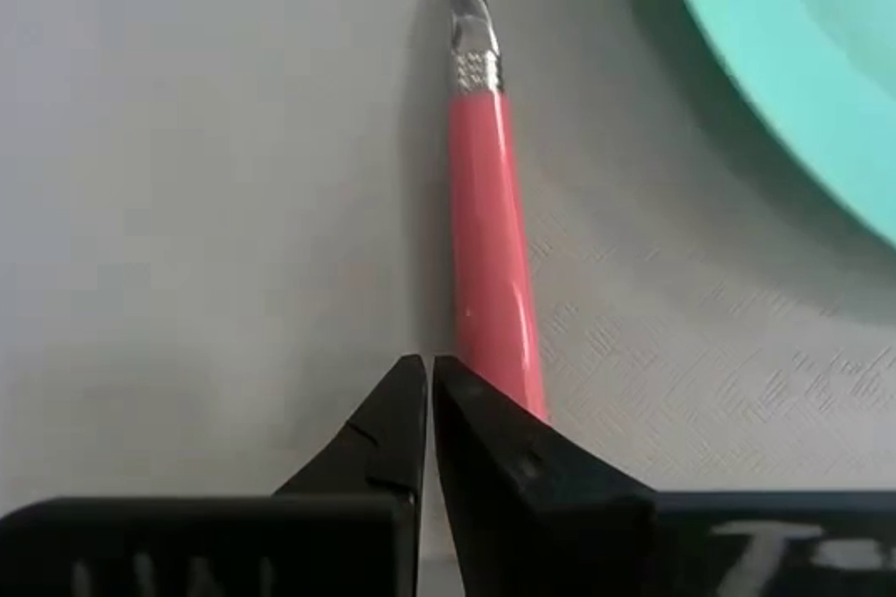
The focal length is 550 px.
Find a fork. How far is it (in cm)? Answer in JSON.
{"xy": [492, 229], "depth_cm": 11.3}
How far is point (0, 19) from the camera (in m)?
0.12
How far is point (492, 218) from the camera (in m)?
0.11
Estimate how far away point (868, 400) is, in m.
0.14
